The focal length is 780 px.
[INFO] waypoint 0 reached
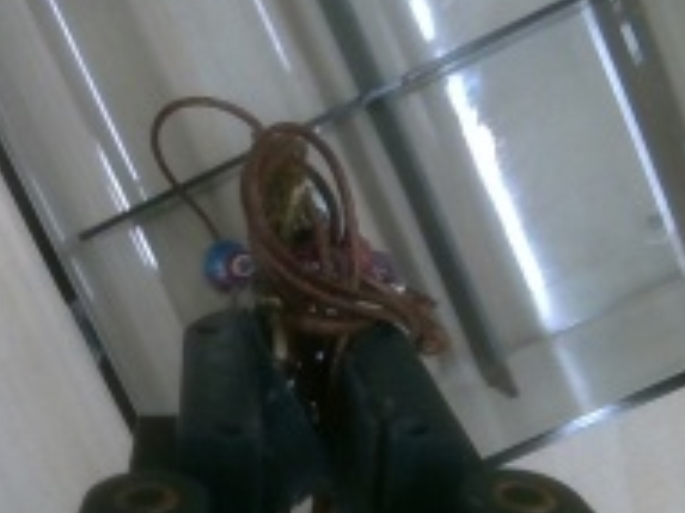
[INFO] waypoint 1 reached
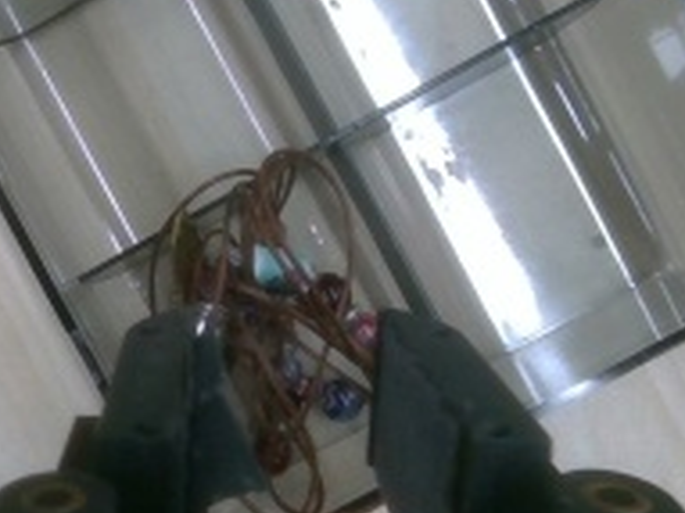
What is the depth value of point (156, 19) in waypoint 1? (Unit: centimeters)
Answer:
Depth: 17.9 cm.
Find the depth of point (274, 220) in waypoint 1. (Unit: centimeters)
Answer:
The camera is 17.3 cm from point (274, 220) in waypoint 1.
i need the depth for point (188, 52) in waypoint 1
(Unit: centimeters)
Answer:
Maybe 18.0 cm.
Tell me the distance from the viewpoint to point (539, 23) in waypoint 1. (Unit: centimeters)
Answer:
Roughly 18.3 cm.
